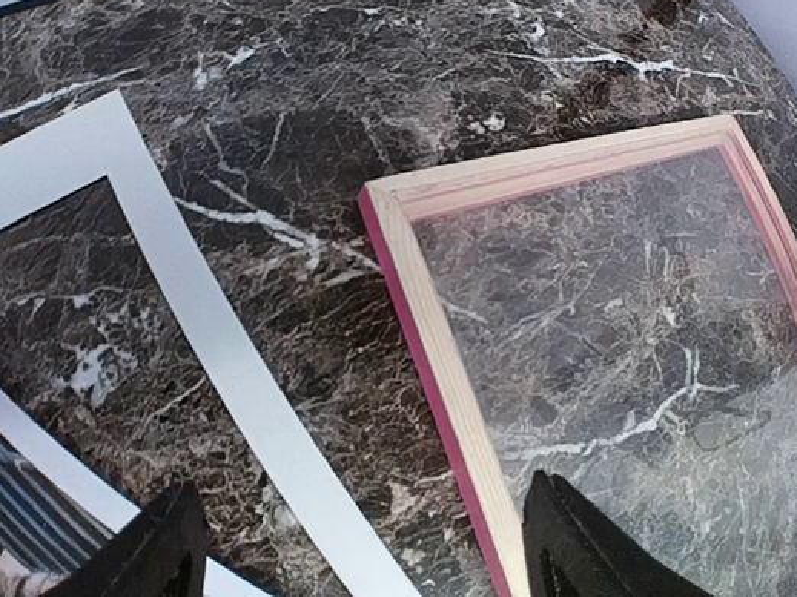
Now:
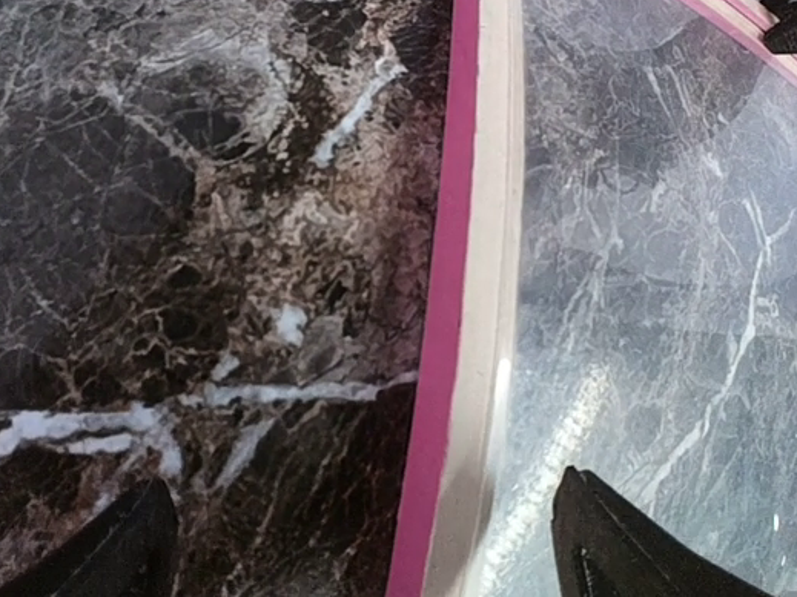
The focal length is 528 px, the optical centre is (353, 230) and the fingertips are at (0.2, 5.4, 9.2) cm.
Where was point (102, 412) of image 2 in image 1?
[297, 229]
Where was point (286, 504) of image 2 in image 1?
[347, 309]
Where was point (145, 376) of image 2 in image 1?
[323, 227]
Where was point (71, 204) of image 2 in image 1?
[329, 153]
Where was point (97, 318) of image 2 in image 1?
[317, 196]
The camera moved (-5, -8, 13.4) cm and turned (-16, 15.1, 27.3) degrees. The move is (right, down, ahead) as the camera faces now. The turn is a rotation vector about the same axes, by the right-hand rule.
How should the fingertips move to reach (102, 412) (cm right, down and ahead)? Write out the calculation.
Match in image 1: (297, 229)
Lens distortion: too large to triangulate
Estimated depth ≈ 10.3 cm
Right of the camera ≈ -5.6 cm
Down from the camera ≈ 4.0 cm
From the fingertips = (right, down, depth) − fingertips = (-5.6, 4.0, 10.3) − (0.2, 5.4, 9.2) = (-5.8, -1.4, 1.1) cm
Between the fingers? no
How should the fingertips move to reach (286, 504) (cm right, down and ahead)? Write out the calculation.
Match in image 1: (347, 309)
Lens distortion: too large to triangulate
Estimated depth ≈ 10.9 cm
Right of the camera ≈ -1.5 cm
Down from the camera ≈ 6.3 cm
From the fingertips = (right, down, depth) − fingertips = (-1.5, 6.3, 10.9) − (0.2, 5.4, 9.2) = (-1.7, 0.9, 1.7) cm
Between the fingers? maybe
